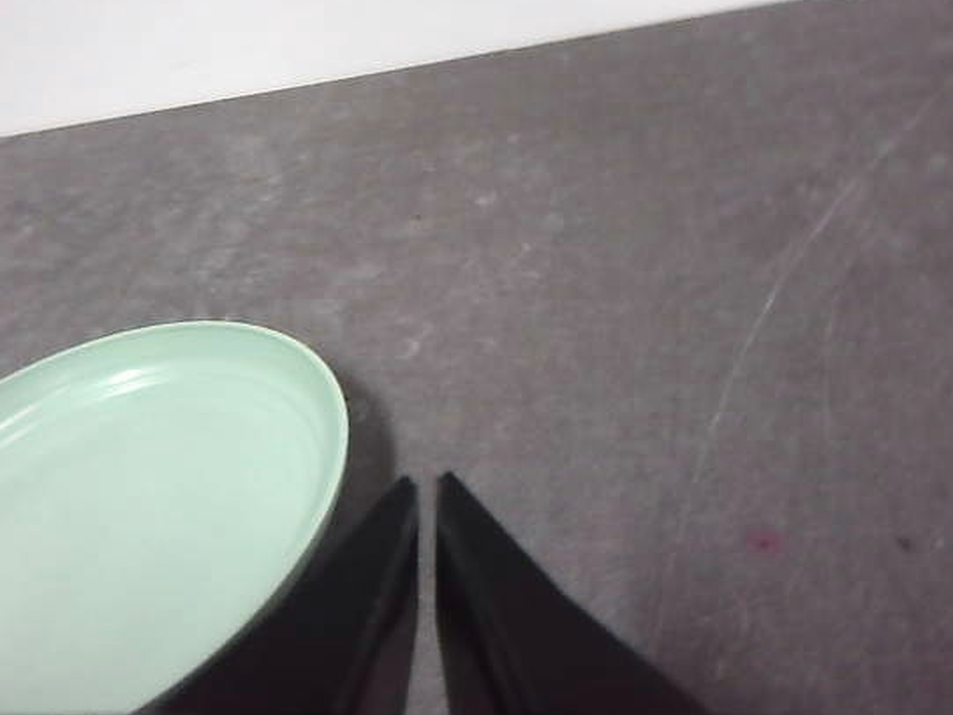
**Question:** Does the thin pale scratch at (915, 118) lie closer than 7.6 inches to the tips of the claw?
[A] Yes [B] No
**Answer:** B

**Question:** Teleop check: in the wrist view, should I jog up or down to line up with the green plate at (85, 525), and how far?
[A] 4.6 inches down [B] 4.6 inches up
**Answer:** A

**Question:** Does the green plate at (85, 525) lie on the left-hand or right-hand side of the gripper?
[A] right [B] left
**Answer:** B

